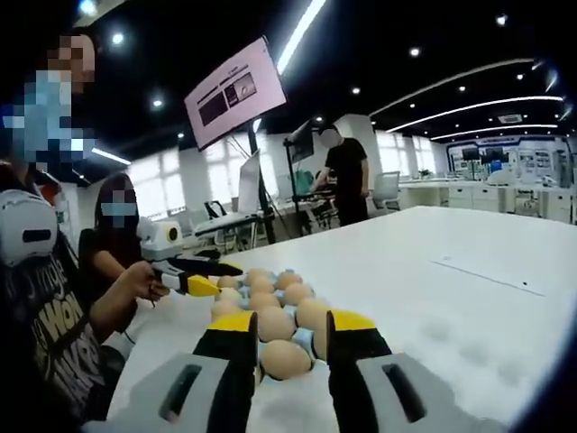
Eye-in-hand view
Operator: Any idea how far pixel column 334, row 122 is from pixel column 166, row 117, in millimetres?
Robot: 3892mm
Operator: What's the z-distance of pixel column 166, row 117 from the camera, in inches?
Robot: 106.7in
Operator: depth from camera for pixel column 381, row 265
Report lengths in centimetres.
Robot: 36.5cm
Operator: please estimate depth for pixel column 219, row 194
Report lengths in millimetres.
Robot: 4191mm
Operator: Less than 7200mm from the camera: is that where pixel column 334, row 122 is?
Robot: yes
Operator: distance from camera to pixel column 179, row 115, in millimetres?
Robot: 2844mm
